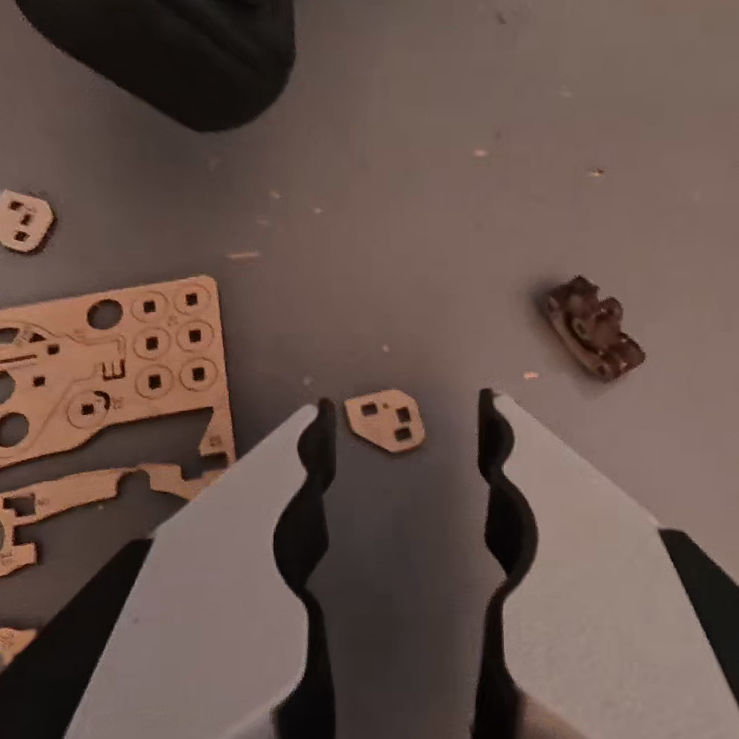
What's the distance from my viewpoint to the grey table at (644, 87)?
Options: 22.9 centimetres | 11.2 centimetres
22.9 centimetres

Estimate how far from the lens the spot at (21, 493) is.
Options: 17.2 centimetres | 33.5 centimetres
17.2 centimetres

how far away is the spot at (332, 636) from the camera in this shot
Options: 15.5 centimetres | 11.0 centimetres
15.5 centimetres

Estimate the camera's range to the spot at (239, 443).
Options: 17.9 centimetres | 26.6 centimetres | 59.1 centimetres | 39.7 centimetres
17.9 centimetres

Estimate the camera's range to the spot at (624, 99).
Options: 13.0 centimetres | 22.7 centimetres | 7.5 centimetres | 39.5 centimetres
22.7 centimetres

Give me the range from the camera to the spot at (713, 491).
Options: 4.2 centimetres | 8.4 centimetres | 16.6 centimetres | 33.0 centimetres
16.6 centimetres

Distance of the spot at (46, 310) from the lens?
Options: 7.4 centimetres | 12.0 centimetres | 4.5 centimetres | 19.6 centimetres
19.6 centimetres

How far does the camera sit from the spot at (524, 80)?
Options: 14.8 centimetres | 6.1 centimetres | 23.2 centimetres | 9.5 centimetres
23.2 centimetres

